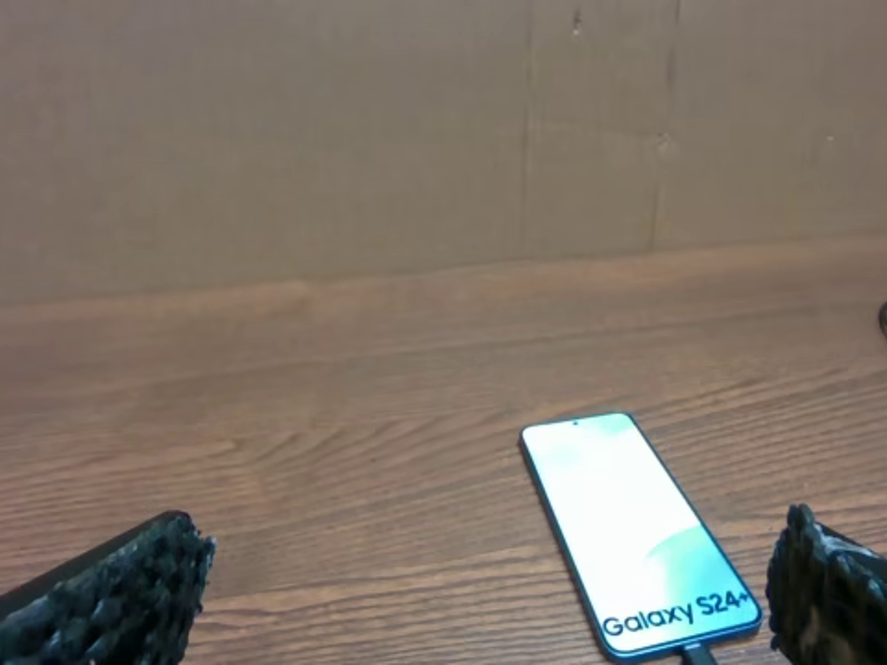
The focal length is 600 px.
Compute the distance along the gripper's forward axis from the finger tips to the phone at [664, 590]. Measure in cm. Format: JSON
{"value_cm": 12.5}
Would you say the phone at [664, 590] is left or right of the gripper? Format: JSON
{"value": "right"}
